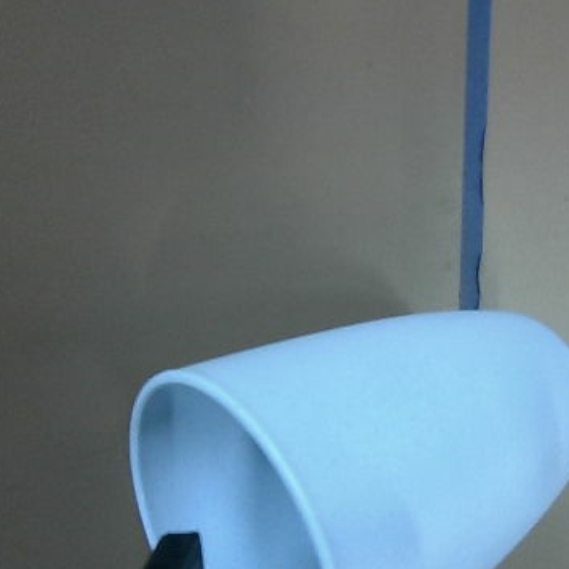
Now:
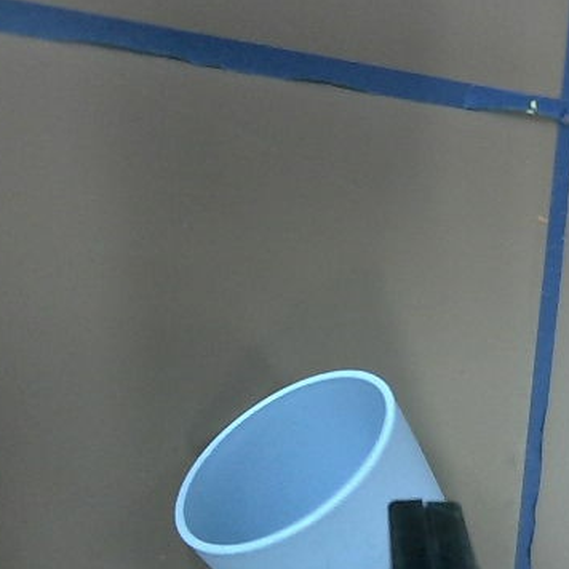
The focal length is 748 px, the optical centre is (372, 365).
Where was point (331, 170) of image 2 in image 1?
out of view
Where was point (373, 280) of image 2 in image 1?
out of view
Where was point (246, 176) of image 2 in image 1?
out of view
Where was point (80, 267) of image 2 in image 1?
out of view
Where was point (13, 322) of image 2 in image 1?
out of view
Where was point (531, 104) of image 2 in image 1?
out of view
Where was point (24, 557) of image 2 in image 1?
out of view
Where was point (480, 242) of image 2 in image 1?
out of view
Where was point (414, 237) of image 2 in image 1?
out of view
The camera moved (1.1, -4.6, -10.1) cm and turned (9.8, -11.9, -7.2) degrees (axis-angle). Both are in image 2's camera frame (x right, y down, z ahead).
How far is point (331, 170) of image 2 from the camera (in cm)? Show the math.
Same point in image 1: out of view, so can't triangulate
Estimated depth ≈ 26.5 cm
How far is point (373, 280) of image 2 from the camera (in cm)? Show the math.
Same point in image 1: out of view, so can't triangulate
Estimated depth ≈ 27.7 cm
